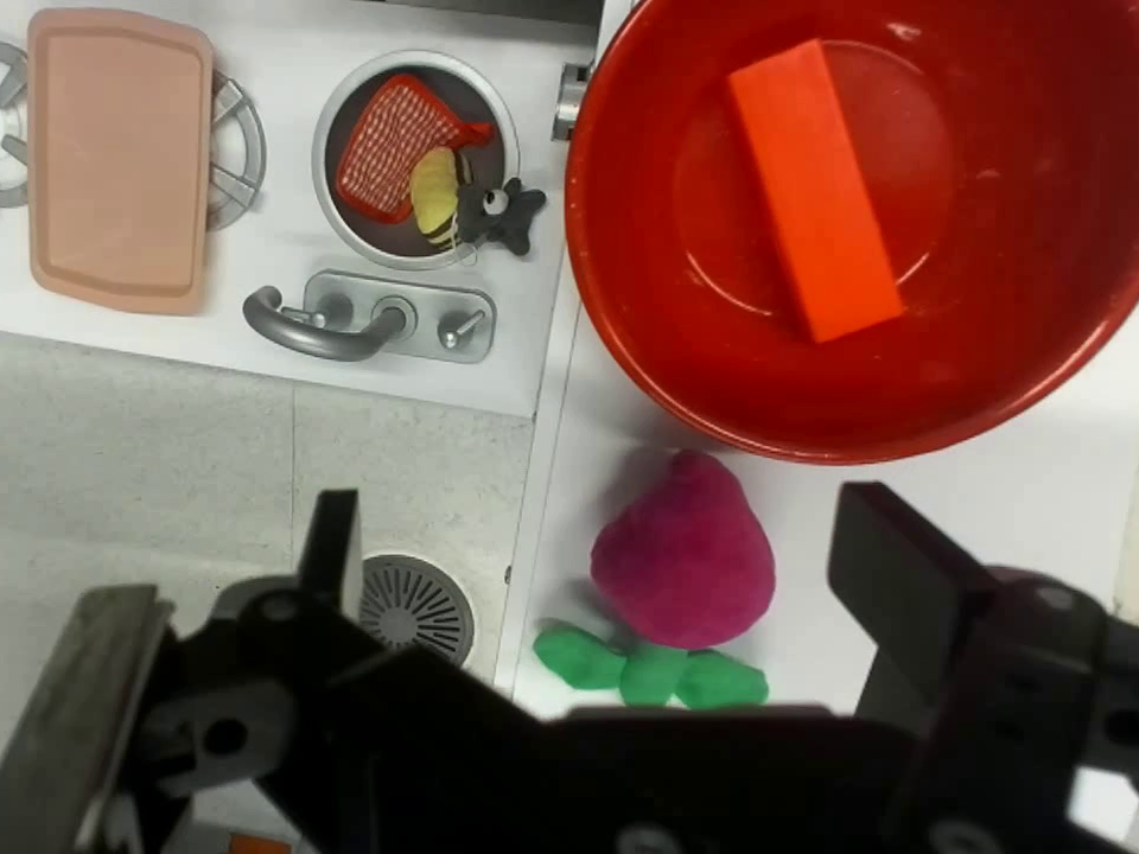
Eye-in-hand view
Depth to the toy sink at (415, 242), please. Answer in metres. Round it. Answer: about 0.70 m
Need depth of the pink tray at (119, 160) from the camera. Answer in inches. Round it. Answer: about 27 in
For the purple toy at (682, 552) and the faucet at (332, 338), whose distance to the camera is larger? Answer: the faucet
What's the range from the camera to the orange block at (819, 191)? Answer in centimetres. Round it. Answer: about 27 cm
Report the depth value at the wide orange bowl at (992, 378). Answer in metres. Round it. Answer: about 0.26 m
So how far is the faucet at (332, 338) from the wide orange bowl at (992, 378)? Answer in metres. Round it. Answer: about 0.39 m
